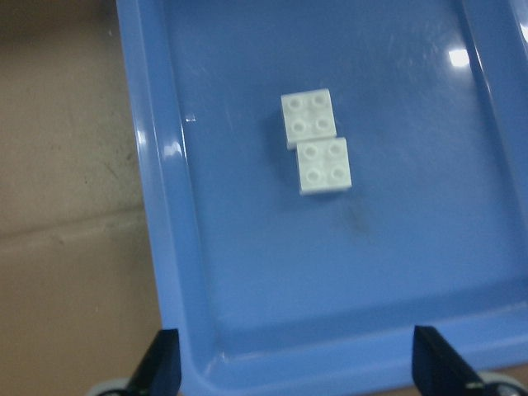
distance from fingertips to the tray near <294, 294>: 3.7 in.
